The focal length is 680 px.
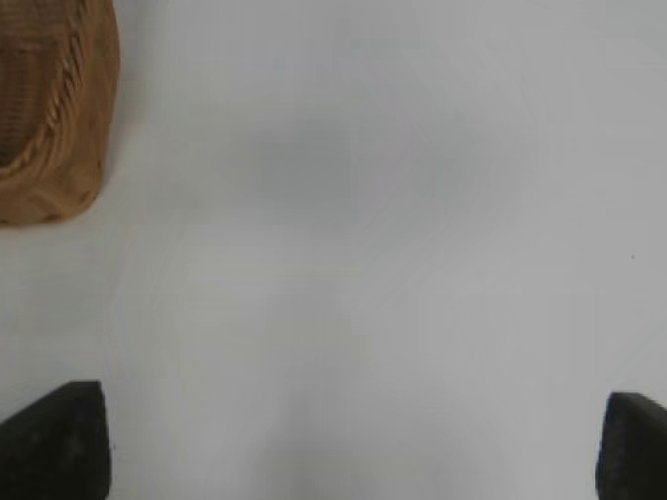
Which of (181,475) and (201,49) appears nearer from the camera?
(181,475)

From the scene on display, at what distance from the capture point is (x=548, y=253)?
1.249 feet

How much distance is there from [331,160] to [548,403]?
0.19 meters

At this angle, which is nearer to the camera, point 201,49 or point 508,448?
point 508,448

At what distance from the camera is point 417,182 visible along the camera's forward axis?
405 mm

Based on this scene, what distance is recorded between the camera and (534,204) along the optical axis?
394mm

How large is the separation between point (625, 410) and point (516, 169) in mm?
312

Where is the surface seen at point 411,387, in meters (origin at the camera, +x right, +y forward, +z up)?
(0.042, 0.354, -0.074)

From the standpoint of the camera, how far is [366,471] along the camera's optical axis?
13.26 inches

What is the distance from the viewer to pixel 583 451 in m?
0.34

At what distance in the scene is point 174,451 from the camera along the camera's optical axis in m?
0.35

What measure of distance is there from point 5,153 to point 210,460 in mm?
231

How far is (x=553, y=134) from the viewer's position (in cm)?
41.4

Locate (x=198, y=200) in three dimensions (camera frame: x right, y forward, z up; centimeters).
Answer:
(-8.1, 41.0, 3.0)

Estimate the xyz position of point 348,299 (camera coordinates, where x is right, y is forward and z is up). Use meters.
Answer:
(0.009, 0.377, -0.029)

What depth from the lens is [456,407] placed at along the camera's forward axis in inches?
13.68

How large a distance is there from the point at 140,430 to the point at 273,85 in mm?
229

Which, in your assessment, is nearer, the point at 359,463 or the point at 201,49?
the point at 359,463

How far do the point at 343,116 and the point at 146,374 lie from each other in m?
0.20

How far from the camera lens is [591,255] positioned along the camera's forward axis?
37.8 cm

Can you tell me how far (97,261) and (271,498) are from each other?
0.561 feet
